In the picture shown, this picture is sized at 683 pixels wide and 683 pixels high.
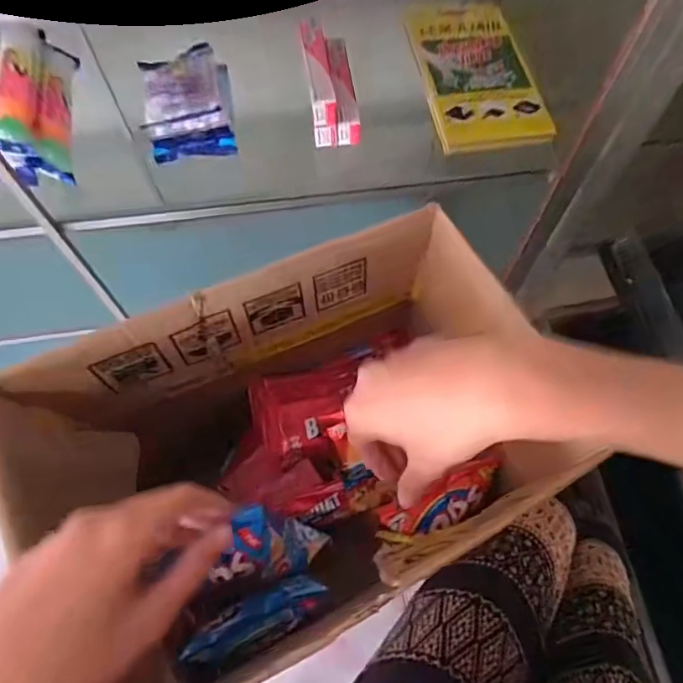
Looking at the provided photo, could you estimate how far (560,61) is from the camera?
2.399ft

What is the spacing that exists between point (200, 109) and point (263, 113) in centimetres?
21.4

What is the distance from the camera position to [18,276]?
166.2 cm

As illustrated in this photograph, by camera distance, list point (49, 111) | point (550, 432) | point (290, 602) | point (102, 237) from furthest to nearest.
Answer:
point (102, 237), point (49, 111), point (290, 602), point (550, 432)

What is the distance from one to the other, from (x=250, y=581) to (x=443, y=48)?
27.06 inches

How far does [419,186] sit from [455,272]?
0.47 meters

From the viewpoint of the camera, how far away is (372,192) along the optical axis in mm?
820

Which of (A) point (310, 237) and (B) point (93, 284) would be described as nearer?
(B) point (93, 284)

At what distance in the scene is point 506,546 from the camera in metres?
0.49

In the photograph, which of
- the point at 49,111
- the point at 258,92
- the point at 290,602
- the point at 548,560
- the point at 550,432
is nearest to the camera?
the point at 550,432

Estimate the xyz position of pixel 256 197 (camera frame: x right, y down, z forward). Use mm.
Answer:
(-135, -230, 802)

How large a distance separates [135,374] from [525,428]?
0.30m

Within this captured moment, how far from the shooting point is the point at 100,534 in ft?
0.73

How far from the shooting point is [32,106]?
0.59 m

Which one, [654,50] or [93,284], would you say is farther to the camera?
[93,284]

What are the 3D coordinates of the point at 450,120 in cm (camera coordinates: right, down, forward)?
(14.0, -27.9, 62.5)

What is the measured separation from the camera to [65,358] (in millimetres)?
338

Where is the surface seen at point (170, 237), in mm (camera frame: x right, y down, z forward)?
(-253, -154, 752)

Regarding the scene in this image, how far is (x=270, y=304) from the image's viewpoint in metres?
0.39

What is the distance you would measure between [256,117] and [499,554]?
0.70 m

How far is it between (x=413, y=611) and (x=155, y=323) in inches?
14.42

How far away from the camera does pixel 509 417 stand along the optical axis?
223 millimetres
